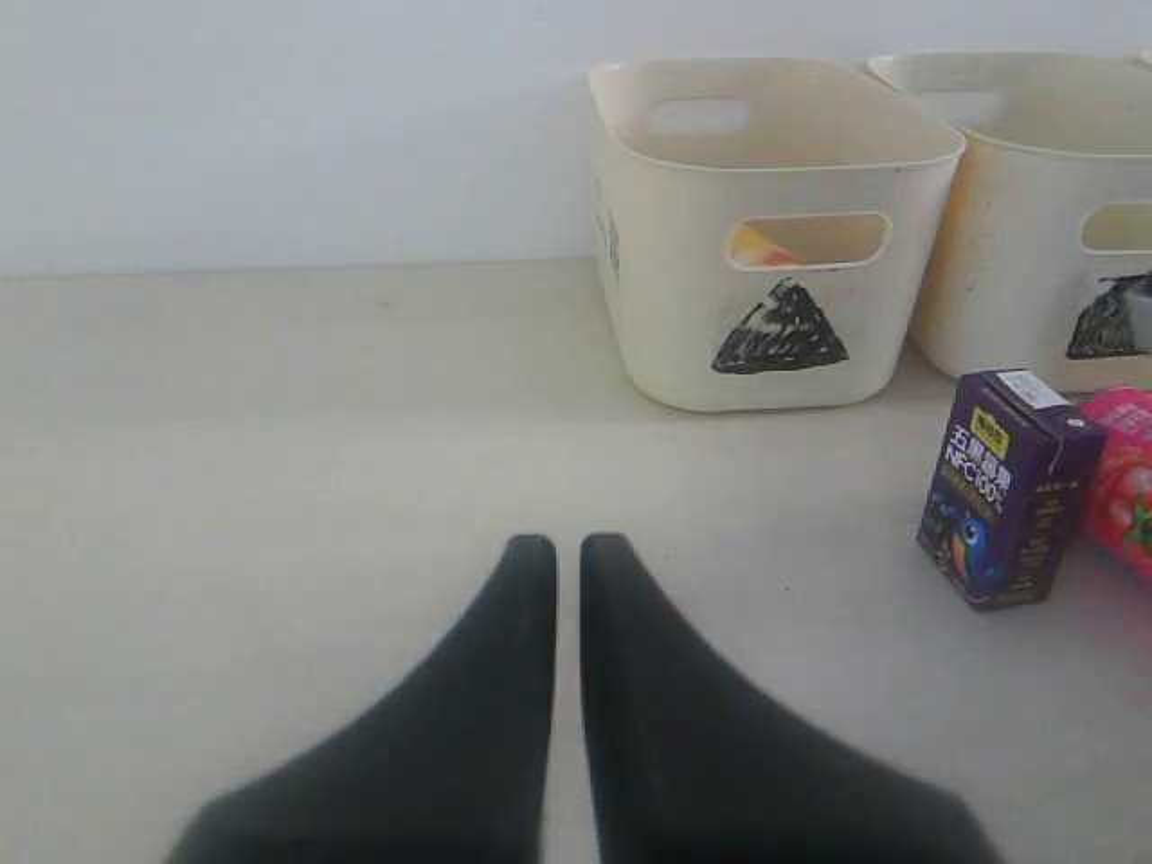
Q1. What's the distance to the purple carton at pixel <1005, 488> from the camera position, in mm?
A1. Maybe 347 mm.

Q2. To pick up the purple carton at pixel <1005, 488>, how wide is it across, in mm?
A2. It measures about 59 mm.

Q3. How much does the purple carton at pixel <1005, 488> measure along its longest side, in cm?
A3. I make the purple carton at pixel <1005, 488> about 10 cm.

